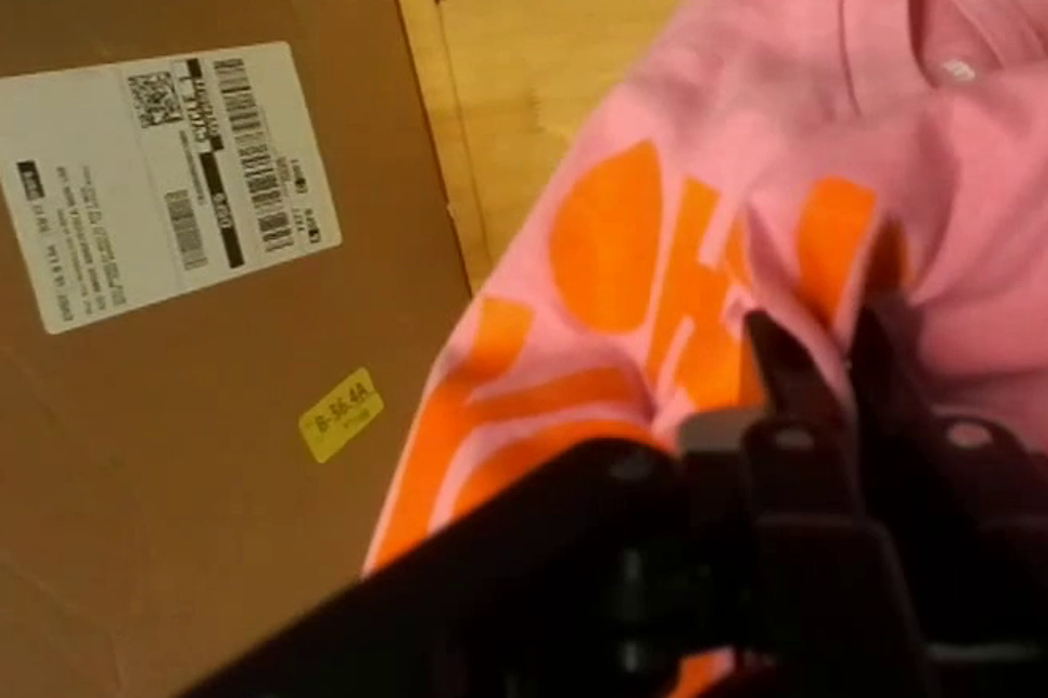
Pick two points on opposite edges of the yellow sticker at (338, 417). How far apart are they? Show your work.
True span ≈ 4.5 cm
Edges: (307, 444), (376, 386)
Span in the image = √((376 - 307)² + (444 - 386)²) = 90 px
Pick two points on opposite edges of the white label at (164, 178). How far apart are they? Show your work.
True span ≈ 10.2 cm
Edges: (129, 61), (198, 290)
Span in the image = √((198 - 129)² + (290 - 61)²) = 239 px
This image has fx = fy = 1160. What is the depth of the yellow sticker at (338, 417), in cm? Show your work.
Distance = focal length · true span / span in the image = 1160 · 4.5 / 90 = 58.0 cm
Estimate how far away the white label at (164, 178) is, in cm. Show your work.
Distance = focal length · true span / span in the image = 1160 · 10.2 / 239 = 49.5 cm
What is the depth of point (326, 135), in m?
0.573
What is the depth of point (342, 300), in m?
0.567
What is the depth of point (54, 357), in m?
0.453
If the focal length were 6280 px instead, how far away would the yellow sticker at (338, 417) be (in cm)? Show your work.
Distance = focal length · true span / span in the image = 6280 · 4.5 / 90 = 314.0 cm
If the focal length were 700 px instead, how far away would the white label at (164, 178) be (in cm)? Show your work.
Distance = focal length · true span / span in the image = 700 · 10.2 / 239 = 29.9 cm
